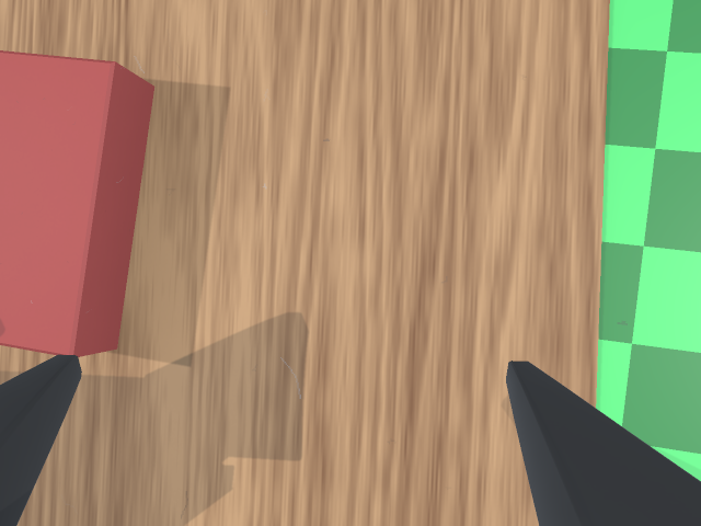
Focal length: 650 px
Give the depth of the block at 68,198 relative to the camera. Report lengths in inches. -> 6.6
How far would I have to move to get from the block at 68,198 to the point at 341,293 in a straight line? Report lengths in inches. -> 3.0
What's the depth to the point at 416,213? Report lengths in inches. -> 6.9
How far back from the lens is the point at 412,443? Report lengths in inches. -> 6.9
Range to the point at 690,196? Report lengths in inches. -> 6.5
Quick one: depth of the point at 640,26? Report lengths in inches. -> 6.6
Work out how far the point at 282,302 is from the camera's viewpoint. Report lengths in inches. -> 7.1
